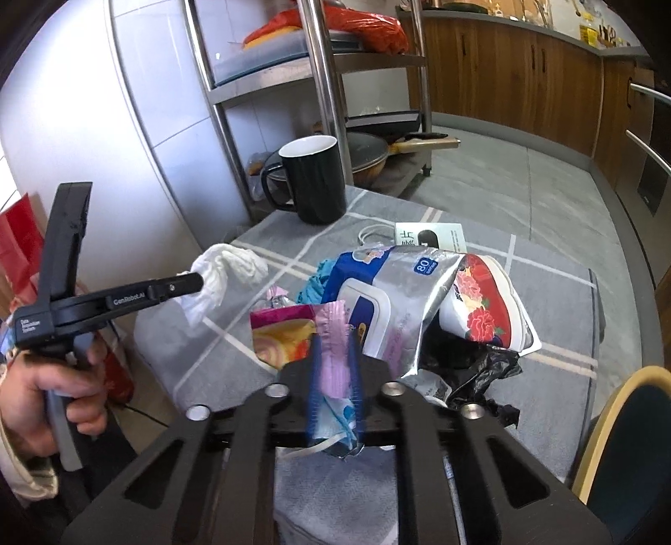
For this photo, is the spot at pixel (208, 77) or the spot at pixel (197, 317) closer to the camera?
the spot at pixel (197, 317)
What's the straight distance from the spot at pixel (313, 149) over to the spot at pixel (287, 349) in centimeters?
approx. 27.1 cm
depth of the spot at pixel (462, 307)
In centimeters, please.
approx. 14.2 cm
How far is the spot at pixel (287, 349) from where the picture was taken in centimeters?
approx. 13.1 cm
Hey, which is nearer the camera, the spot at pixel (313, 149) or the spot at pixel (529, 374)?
the spot at pixel (529, 374)
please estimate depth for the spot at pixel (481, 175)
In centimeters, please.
approx. 85.6 cm
